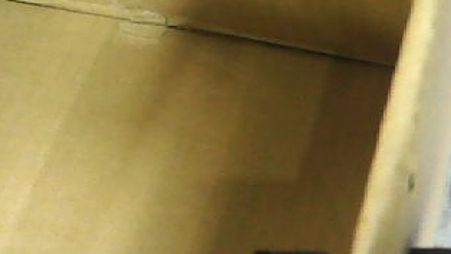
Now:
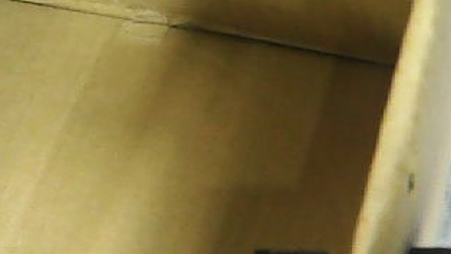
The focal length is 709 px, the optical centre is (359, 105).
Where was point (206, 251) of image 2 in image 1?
[205, 245]
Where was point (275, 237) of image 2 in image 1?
[274, 230]
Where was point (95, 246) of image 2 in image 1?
[95, 239]
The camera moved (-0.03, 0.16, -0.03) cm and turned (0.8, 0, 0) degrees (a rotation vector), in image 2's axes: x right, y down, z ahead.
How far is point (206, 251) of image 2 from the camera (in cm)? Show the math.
Same point in image 1: (205, 245)
Lens distortion: small
Without the rotation = (205, 245) rotated by (-0.8, 0, 0) degrees = (205, 255)
Disparity in y = 255 - 251 = 4 px, too small to triangulate
Depth ≈ 29.3 cm
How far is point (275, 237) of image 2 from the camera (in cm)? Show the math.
Same point in image 1: (274, 230)
Lens distortion: small
Without the rotation = (274, 230) rotated by (-0.8, 0, 0) degrees = (274, 240)
Disparity in y = 240 - 237 = 3 px, too small to triangulate
Depth ≈ 29.2 cm
